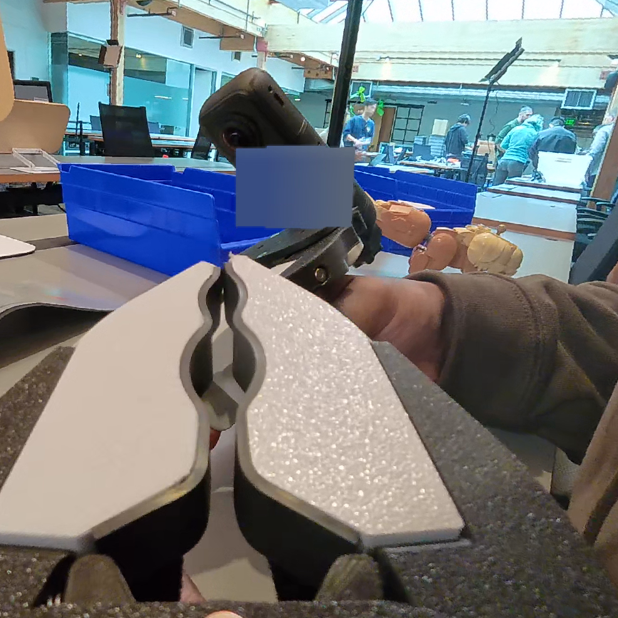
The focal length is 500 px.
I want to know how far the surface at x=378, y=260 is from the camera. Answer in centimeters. I'd say 79.6 cm.
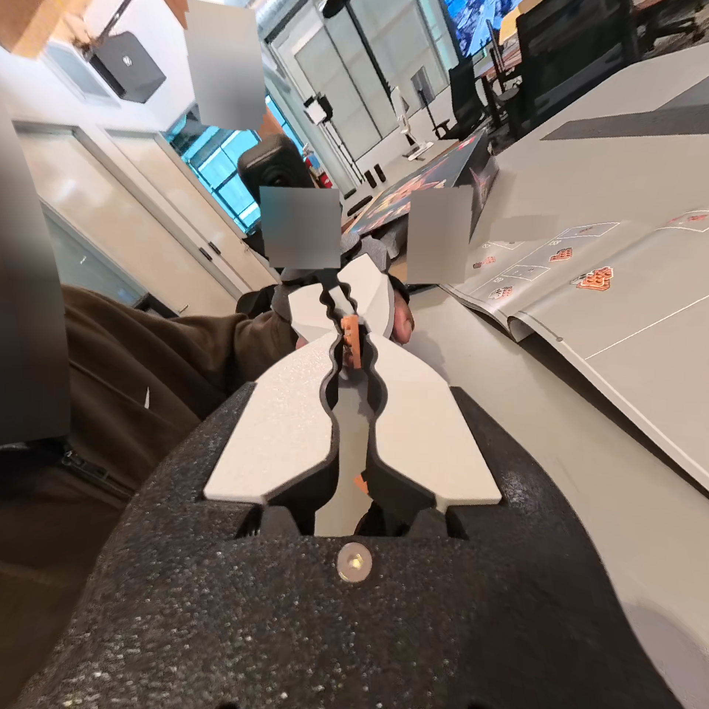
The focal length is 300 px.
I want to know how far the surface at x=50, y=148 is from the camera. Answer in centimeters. I'd say 219.2 cm.
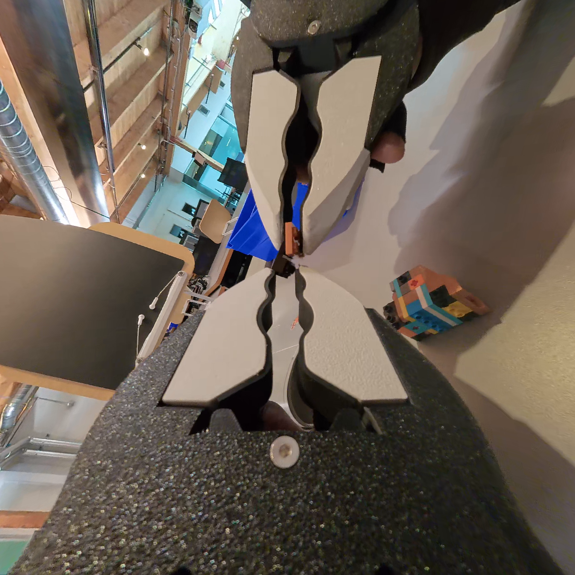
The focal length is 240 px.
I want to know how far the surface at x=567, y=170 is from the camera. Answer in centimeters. I'd say 13.9 cm.
